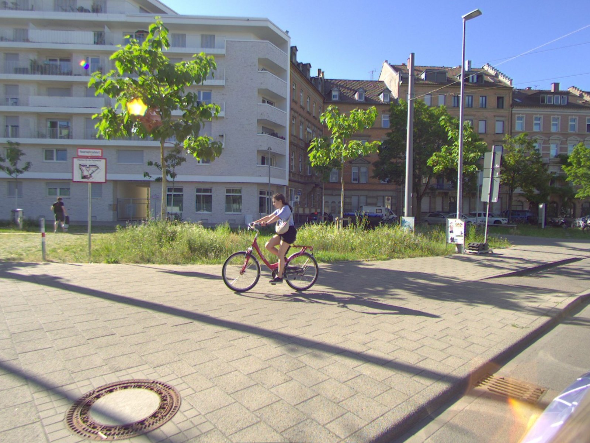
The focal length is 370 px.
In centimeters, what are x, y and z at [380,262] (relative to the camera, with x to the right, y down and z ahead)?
(228, 106, 1001)

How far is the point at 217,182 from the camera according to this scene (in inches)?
1342

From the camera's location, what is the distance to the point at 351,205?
50329mm

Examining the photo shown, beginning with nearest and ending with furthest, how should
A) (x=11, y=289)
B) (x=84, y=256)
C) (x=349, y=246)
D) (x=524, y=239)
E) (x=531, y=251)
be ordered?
1. (x=11, y=289)
2. (x=84, y=256)
3. (x=349, y=246)
4. (x=531, y=251)
5. (x=524, y=239)

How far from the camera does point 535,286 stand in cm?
798

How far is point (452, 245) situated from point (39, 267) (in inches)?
537

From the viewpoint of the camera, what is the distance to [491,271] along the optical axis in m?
9.86

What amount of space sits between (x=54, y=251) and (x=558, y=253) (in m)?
17.4

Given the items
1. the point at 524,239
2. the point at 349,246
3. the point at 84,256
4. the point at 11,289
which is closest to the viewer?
the point at 11,289

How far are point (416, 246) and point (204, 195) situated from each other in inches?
1143

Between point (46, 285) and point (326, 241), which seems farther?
point (326, 241)

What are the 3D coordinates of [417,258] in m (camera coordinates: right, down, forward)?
(3.60, 1.06, 11.06)

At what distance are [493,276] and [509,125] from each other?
51.7 metres

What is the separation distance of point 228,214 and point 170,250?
24.6 metres

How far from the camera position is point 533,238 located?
22610mm

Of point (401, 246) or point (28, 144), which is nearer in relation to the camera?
point (401, 246)

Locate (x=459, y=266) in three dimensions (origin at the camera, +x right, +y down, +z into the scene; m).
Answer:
(4.44, 1.17, 10.24)

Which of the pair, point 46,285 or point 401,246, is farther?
point 401,246

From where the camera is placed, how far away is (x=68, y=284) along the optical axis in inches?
232

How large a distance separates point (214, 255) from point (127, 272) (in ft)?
8.97

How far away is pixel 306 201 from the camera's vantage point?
44494mm

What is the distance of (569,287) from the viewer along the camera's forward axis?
806cm

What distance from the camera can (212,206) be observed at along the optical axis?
112ft
